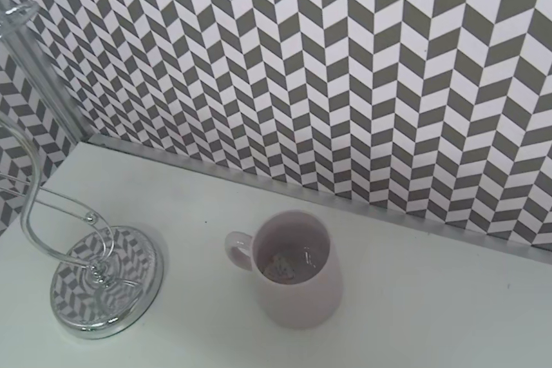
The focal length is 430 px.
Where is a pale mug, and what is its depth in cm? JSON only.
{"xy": [303, 298], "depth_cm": 45.2}
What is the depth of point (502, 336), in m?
0.460
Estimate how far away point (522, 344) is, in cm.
45.3
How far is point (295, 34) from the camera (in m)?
0.442
